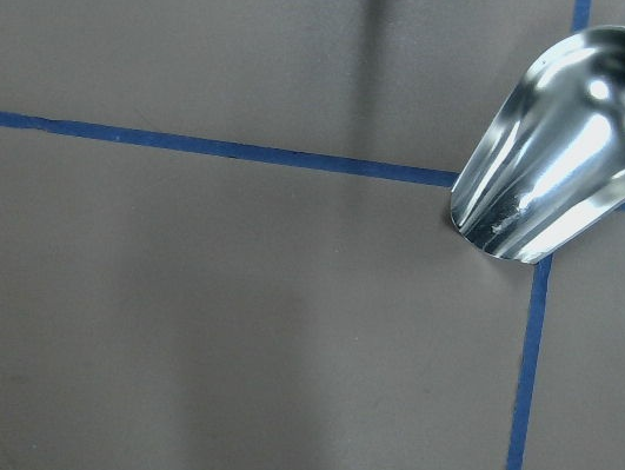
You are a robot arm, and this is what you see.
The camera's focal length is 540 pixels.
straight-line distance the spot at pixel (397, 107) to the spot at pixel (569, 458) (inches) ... 10.0
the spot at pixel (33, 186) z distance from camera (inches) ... 14.5
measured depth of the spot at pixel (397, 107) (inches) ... 13.9
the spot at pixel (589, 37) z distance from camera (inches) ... 12.0
